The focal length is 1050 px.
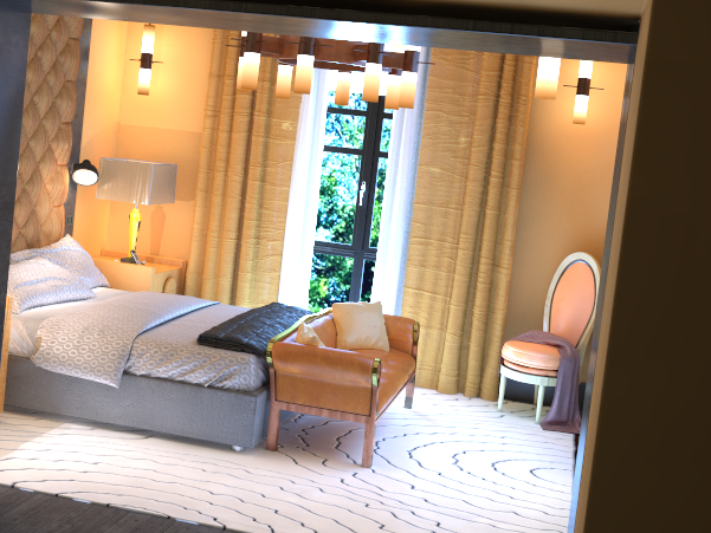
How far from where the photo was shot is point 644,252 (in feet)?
9.31

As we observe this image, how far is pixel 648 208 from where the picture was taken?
2.83 meters

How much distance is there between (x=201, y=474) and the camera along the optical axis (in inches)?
205

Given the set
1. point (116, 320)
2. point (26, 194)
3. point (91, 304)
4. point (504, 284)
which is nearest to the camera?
point (116, 320)

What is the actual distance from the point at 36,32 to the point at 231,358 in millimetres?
2631

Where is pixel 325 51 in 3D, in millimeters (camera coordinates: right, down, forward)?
(-160, -1161, 5609)

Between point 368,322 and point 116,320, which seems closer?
point 116,320

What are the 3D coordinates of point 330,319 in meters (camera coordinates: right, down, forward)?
(-0.16, 0.34, 6.82)

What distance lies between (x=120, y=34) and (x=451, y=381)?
12.0ft

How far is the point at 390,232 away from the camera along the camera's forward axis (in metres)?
7.76

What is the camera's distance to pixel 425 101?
7.65 m

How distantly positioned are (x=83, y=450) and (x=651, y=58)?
3684mm

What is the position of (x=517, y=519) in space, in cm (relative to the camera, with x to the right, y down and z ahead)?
(78, 121, 511)

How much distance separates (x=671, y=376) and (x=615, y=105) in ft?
16.1

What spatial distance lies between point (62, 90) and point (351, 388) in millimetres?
3106

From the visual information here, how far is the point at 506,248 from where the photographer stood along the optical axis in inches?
295

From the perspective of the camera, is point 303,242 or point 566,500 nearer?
point 566,500

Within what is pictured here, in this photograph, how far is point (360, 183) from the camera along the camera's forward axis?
8.12 m

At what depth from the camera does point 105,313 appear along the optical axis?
19.9ft

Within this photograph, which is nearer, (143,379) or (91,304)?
(143,379)

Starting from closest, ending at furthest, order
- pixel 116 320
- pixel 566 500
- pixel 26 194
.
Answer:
pixel 566 500 < pixel 116 320 < pixel 26 194

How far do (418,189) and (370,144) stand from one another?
0.66m

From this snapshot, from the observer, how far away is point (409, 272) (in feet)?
25.3
